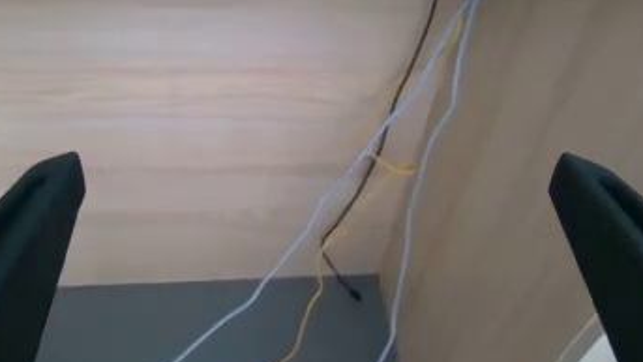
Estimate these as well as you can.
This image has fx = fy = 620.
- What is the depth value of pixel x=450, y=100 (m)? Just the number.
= 0.913
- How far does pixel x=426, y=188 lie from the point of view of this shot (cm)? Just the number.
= 101.0
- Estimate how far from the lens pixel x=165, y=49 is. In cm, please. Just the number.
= 82.2
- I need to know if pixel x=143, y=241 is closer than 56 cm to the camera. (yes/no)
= no
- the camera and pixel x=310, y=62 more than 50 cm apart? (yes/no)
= yes
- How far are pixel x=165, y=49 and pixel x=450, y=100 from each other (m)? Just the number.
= 0.413
